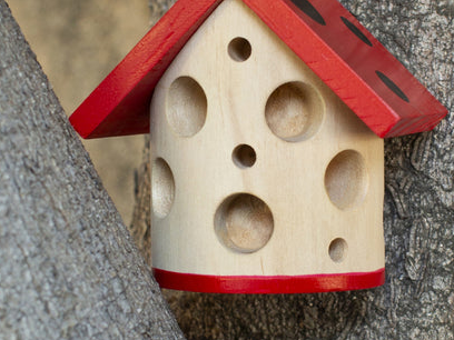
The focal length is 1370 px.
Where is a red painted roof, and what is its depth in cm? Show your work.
Location: (294, 26)
Endpoints: (134, 49), (444, 109)
Size in pixels = √((444 - 134)² + (109 - 49)²) = 316 px
Physical size ≈ 10.8 cm
Depth = focal length · physical size / size in pixels = 1370 · 10.8 / 316 = 46.8 cm
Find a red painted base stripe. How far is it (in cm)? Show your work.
Location: (267, 281)
Endpoints: (158, 281), (383, 281)
Size in pixels = 383 - 158 = 225 px
Physical size ≈ 7.7 cm
Depth = focal length · physical size / size in pixels = 1370 · 7.7 / 225 = 46.9 cm
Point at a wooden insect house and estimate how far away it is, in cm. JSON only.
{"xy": [264, 121], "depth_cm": 46.7}
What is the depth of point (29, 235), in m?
0.395
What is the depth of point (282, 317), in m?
0.525
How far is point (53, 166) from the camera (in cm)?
41.1
